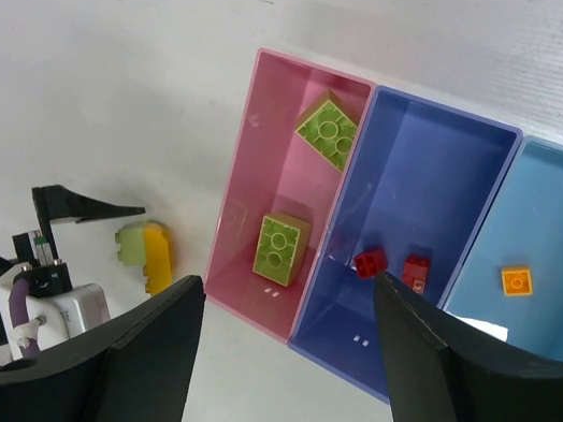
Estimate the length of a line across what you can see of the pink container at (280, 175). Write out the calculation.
Real span ~ 18.1 cm
Opposite edges: (243, 317), (317, 66)
Span in pixels = sqrt((317 - 243)**2 + (317 - 66)**2) = 262 px
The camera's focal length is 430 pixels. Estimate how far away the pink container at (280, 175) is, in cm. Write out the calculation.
Depth = focal length * real span / span in pixels = 430 * 18.1 / 262 = 29.7 cm
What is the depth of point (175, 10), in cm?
34.4
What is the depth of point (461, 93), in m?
0.265
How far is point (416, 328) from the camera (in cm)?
9.4
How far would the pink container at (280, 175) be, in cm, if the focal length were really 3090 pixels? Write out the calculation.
Depth = focal length * real span / span in pixels = 3090 * 18.1 / 262 = 213.5 cm
